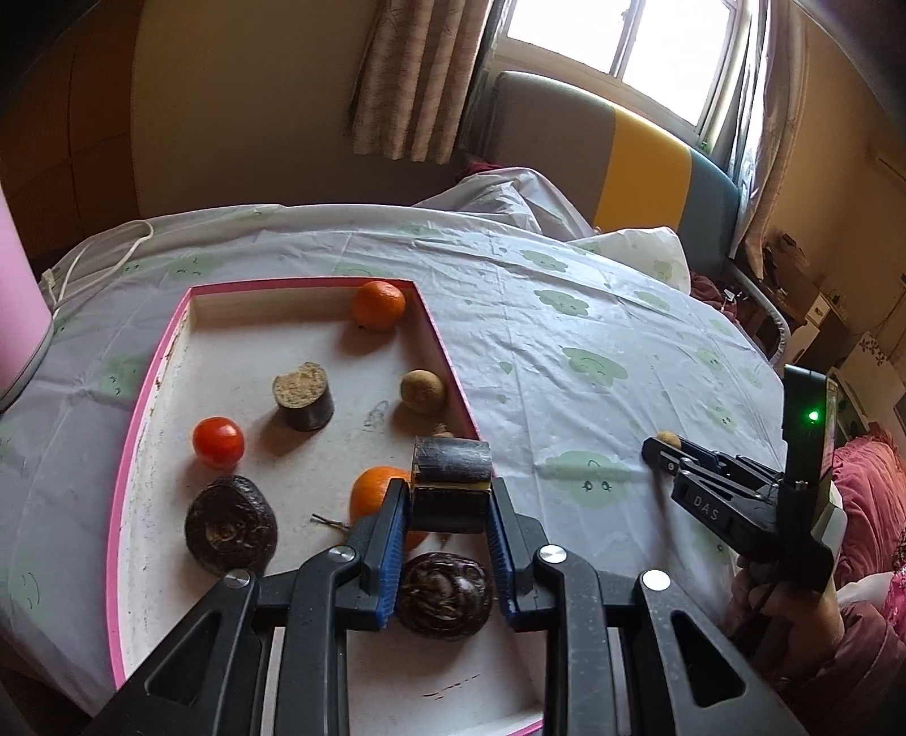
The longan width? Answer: 28 mm
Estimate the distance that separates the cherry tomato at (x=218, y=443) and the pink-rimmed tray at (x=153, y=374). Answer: 74 mm
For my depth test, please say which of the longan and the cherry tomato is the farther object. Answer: the longan
